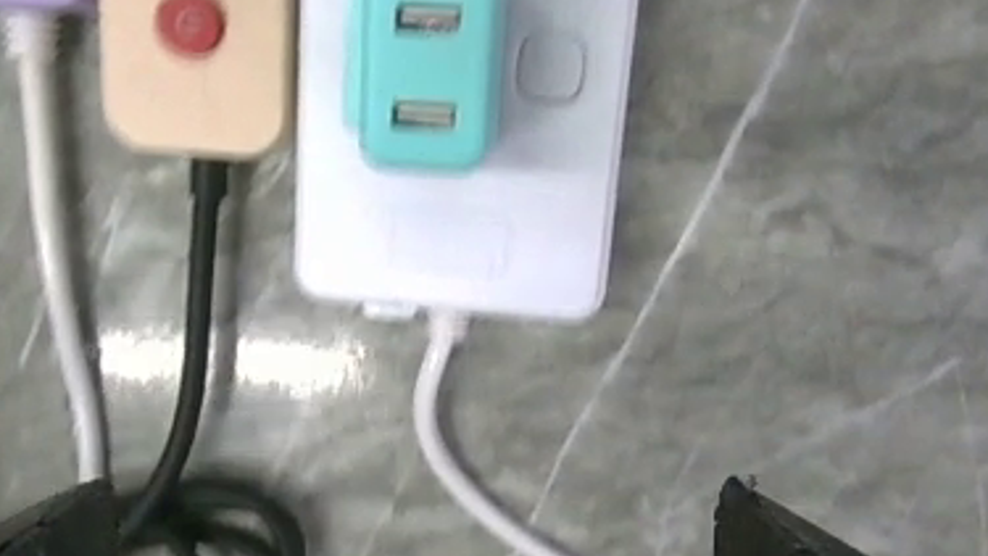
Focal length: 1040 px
Cropping slivers off the image's lower edge, which object is lost sooner, the teal plug or the white power strip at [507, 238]?
1: the teal plug
2: the white power strip
2
When a scanner sweeps this picture from top to bottom, does it reach the white power strip later than the teal plug?
1: yes
2: no
1
